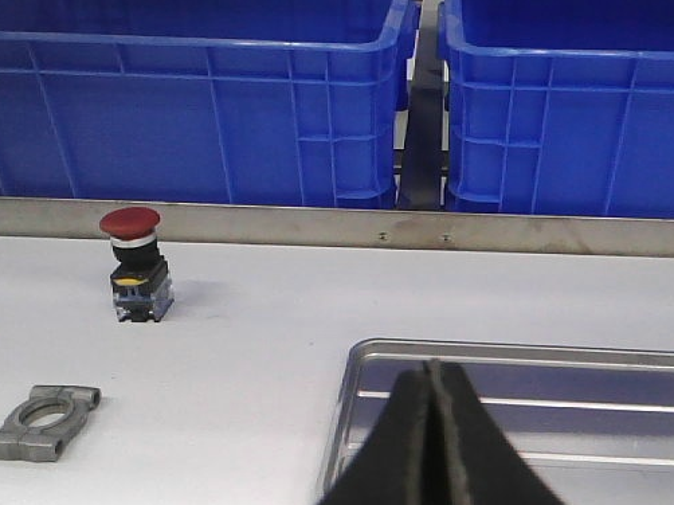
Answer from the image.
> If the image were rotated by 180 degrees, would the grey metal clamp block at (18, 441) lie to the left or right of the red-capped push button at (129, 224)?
right
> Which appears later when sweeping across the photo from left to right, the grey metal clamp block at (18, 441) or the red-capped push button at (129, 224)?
the red-capped push button
